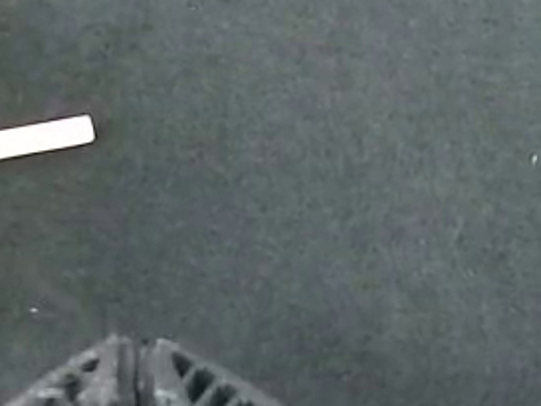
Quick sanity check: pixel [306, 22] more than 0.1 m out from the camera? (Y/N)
Y
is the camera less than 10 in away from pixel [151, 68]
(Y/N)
Y
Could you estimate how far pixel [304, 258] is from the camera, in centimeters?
18.7 cm
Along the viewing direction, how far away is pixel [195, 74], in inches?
7.9 in
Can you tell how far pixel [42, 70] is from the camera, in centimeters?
19.4 cm
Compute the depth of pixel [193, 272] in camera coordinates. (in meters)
0.181 m
